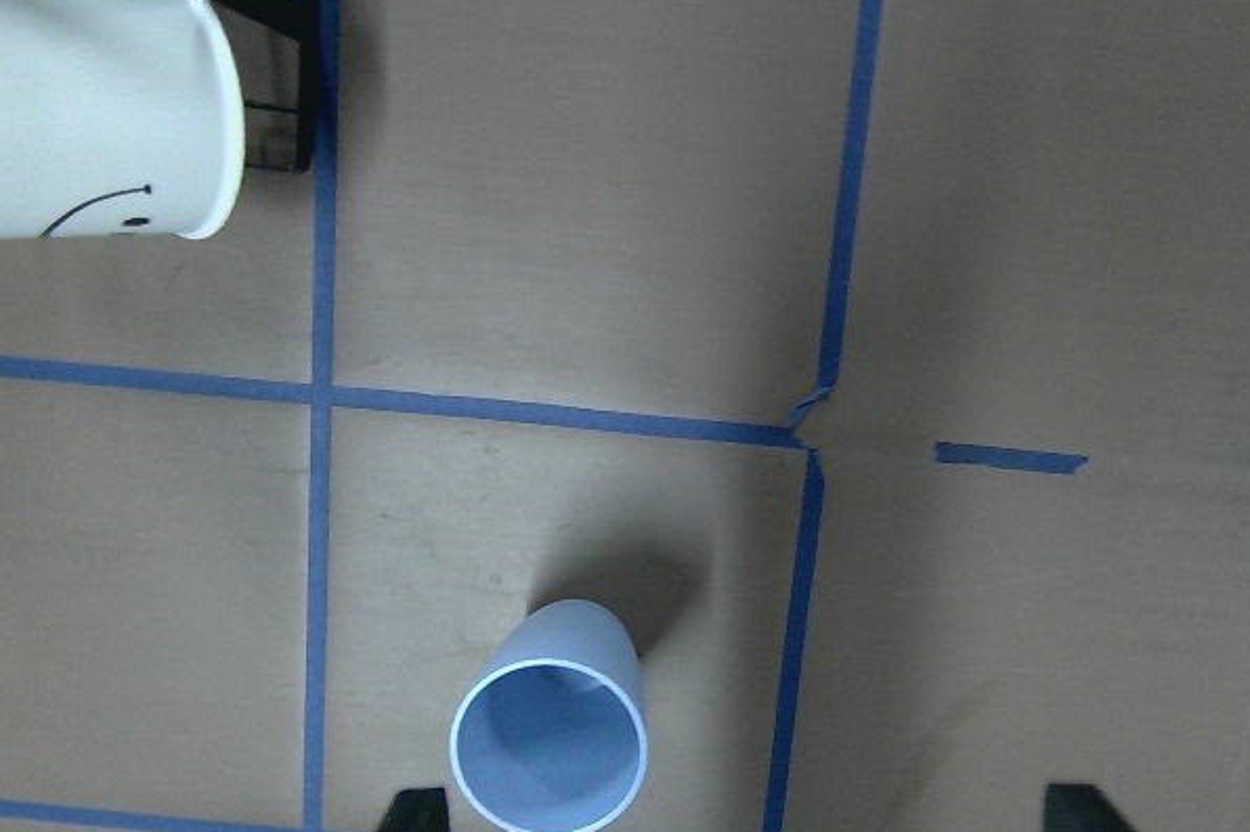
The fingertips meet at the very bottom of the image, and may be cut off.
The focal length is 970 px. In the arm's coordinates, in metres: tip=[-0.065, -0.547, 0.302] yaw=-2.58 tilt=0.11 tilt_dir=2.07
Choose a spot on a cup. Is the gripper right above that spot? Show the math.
Cup: pixel (548, 747)
Going straight down, the gripper lands at: (706, 428)
Offset right in the image ≈ -0.075 m
Offset up in the image ≈ -0.141 m
Image right, in the arm's axes = (cos(yaw), sin(yaw)) = (cos(-2.58), sin(-2.58)) = (-0.846, -0.533)
Image up, in the arm's axes = (-sin(yaw), cos(yaw)) = (0.533, -0.846)
Move = offset right × image right + offset up × image up = -0.075 × (-0.846, -0.533) + (-0.141) × (0.533, -0.846) = (-0.012, 0.159) m
Goal = tip + move = (-0.065, -0.547) + (-0.012, 0.159) = (-0.077, -0.388) m
Distance to move = √((-0.012)² + 0.159²) = 0.159 m
Lined up (within 0.02 m)? 0.159 ≥ 0.02, so no
